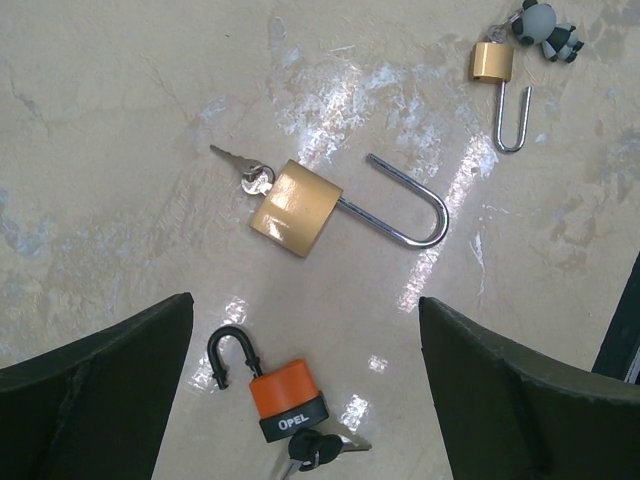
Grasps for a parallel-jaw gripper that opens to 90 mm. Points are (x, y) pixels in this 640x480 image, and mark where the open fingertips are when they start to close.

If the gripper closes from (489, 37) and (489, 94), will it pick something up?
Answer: Yes

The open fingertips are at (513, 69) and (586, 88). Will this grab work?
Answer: No

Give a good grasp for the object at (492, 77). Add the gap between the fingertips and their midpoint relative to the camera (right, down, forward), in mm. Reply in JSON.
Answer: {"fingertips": [[456, 62], [521, 71]], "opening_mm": 52, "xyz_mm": [126, -136, 298]}

